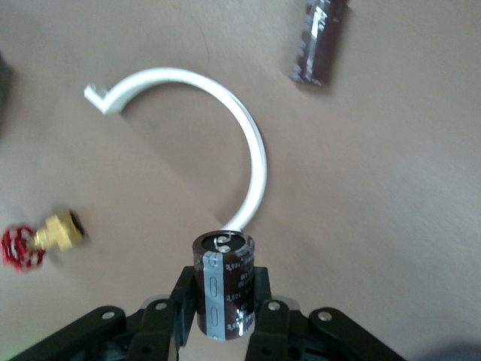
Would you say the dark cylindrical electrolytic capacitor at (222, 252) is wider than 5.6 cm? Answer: No
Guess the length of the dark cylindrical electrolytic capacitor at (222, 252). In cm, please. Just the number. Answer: 5.1
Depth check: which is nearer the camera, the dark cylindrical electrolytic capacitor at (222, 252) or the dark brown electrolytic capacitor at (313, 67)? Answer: dark cylindrical electrolytic capacitor
